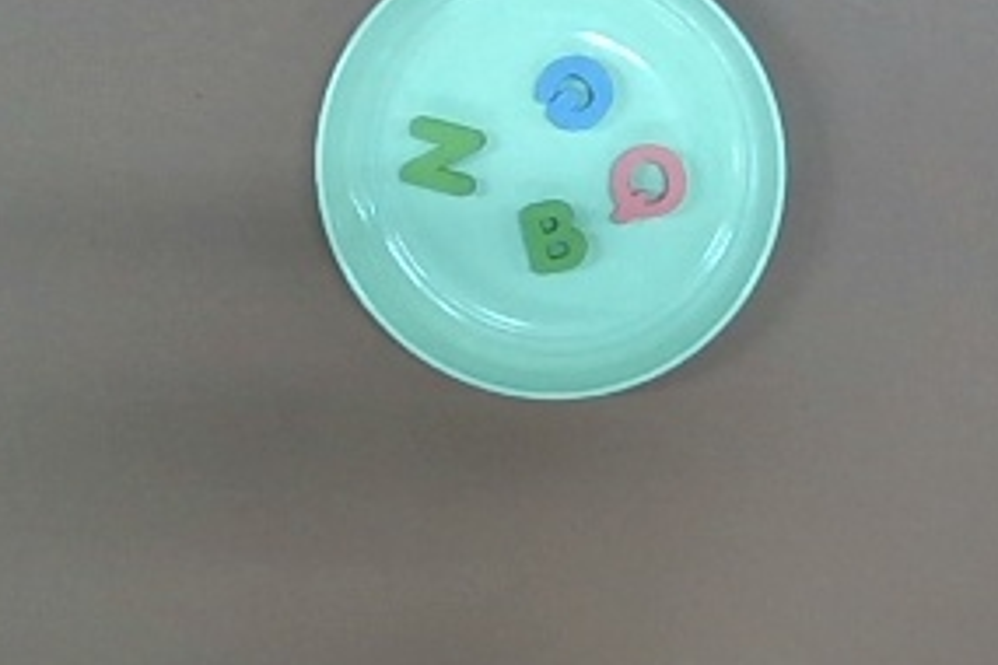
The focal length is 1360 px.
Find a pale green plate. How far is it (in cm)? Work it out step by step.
Location: (474, 306)
Edges: (316, 168), (786, 168)
Span in pixels = 786 − 316 = 470 px
Actual span ≈ 19.8 cm
Distance = focal length × actual span / span in pixels = 1360 × 19.8 / 470 = 57.3 cm
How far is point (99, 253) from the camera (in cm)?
60.8
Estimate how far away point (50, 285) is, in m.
0.61
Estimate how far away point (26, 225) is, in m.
0.61
